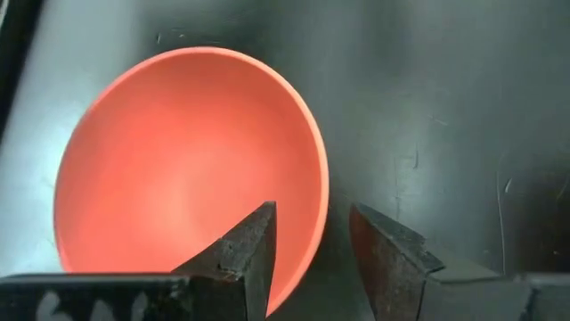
1. Compute the depth of the surface at column 494, row 169 in camera coordinates. No need to be exact.
approx. 7 inches
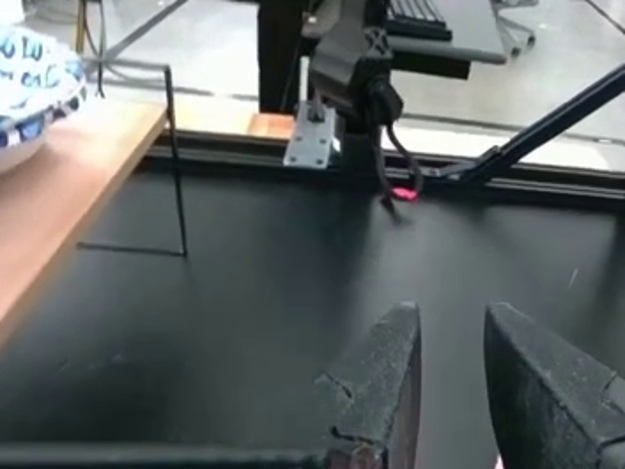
2. Compute the depth of the surface at column 128, row 59 in camera coordinates. No need to be exact.
approx. 125 inches
